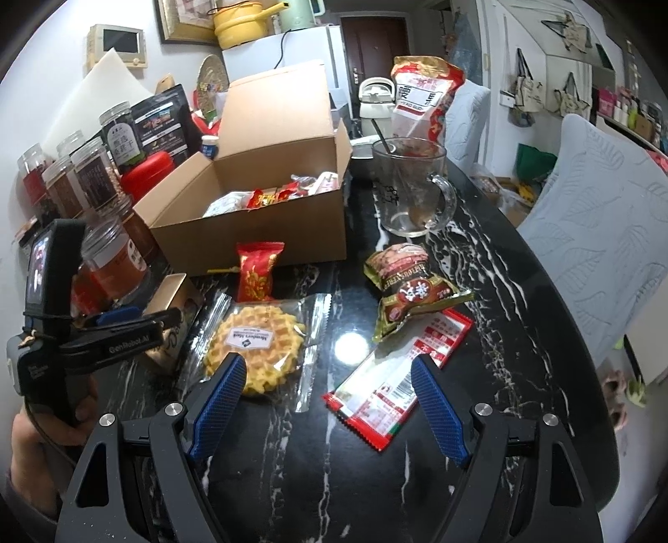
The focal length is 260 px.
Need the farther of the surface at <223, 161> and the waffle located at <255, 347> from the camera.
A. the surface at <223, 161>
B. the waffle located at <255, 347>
A

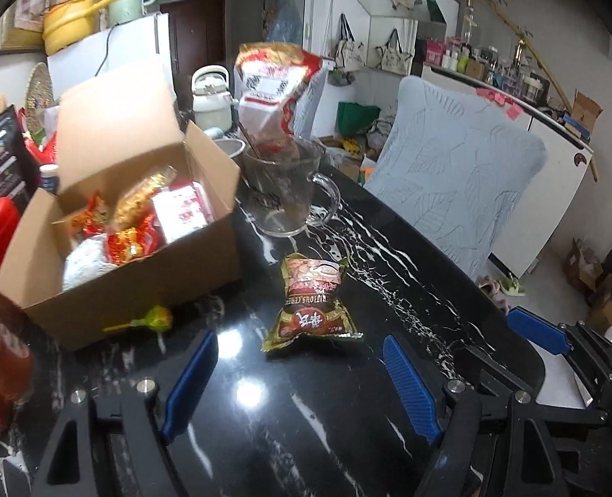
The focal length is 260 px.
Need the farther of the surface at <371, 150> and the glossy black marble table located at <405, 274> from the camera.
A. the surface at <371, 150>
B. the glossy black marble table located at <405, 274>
A

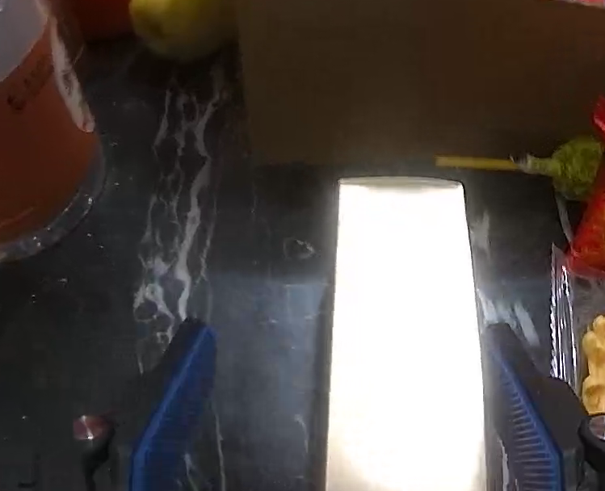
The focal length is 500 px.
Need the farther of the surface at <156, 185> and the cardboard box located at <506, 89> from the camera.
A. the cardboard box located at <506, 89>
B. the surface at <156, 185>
B

